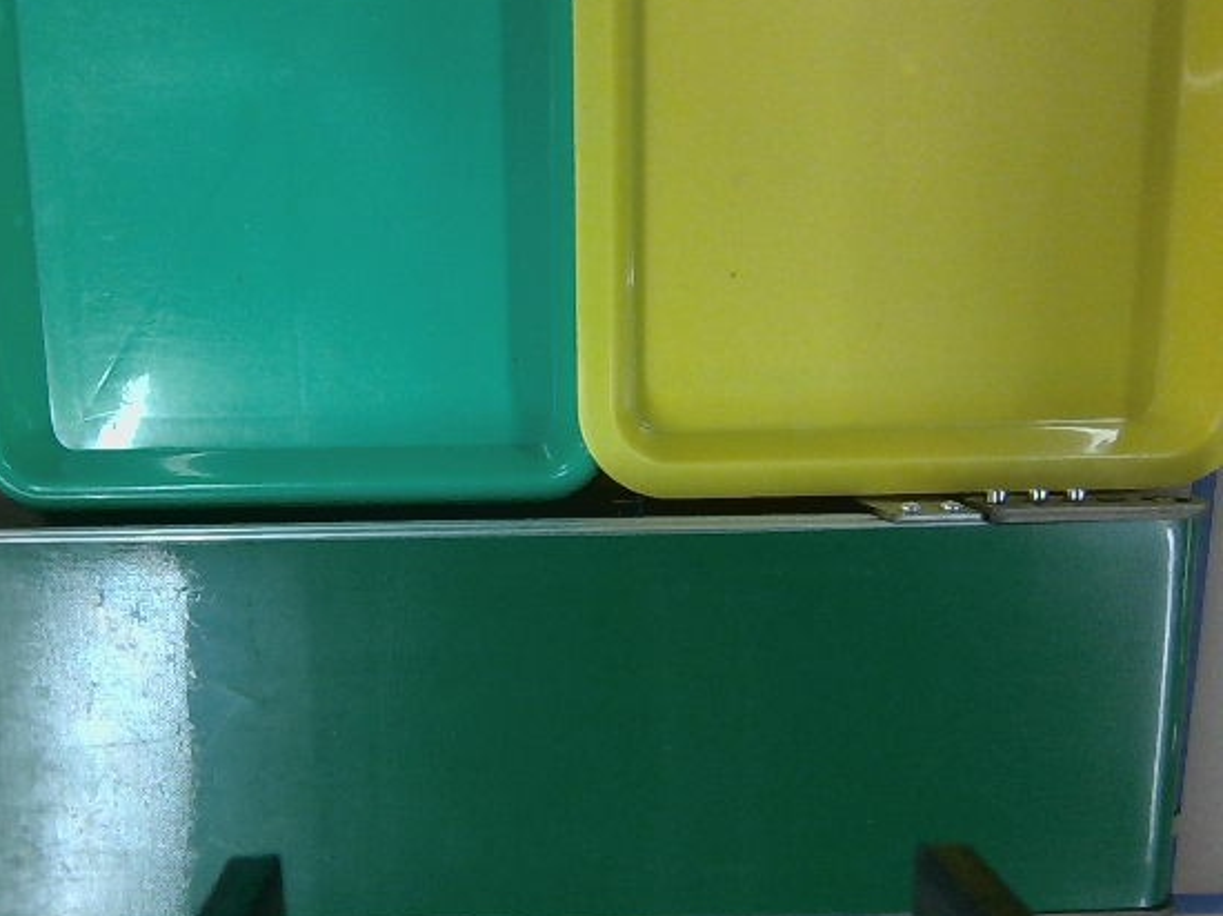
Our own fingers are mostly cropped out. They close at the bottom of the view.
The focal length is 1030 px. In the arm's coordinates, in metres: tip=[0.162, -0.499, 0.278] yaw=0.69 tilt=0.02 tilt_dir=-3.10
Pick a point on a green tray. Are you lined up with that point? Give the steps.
Green tray: pixel (267, 210)
Going straight down, the gripper lands at: (558, 600)
Offset right in the image ~ -0.112 m
Offset up in the image ~ 0.151 m
Image right, in the arm's axes = (cos(yaw), sin(yaw)) = (cos(0.69), sin(0.69)) = (0.771, 0.637)
Image up, in the arm's axes = (-sin(yaw), cos(yaw)) = (-0.637, 0.771)
Move = offset right * image right + offset up * image up = -0.112 * (0.771, 0.637) + 0.151 * (-0.637, 0.771) = (-0.183, 0.045) m
New position = tip + move = (0.162, -0.499) + (-0.183, 0.045) = (-0.021, -0.454) m
Length of the move = sqrt((-0.183)**2 + 0.045**2) = 0.188 m
Lined up (within 0.02 m)? 0.188 >= 0.02, so no
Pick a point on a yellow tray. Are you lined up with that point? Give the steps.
Yellow tray: pixel (903, 205)
Going straight down, the gripper lands at: (558, 600)
Offset right in the image ~ 0.143 m
Offset up in the image ~ 0.145 m
Image right, in the arm's axes = (cos(yaw), sin(yaw)) = (cos(0.69), sin(0.69)) = (0.771, 0.637)
Image up, in the arm's axes = (-sin(yaw), cos(yaw)) = (-0.637, 0.771)
Move = offset right * image right + offset up * image up = 0.143 * (0.771, 0.637) + 0.145 * (-0.637, 0.771) = (0.018, 0.203) m
New position = tip + move = (0.162, -0.499) + (0.018, 0.203) = (0.180, -0.296) m
Length of the move = sqrt(0.018**2 + 0.203**2) = 0.204 m
Lined up (within 0.02 m)? 0.204 >= 0.02, so no
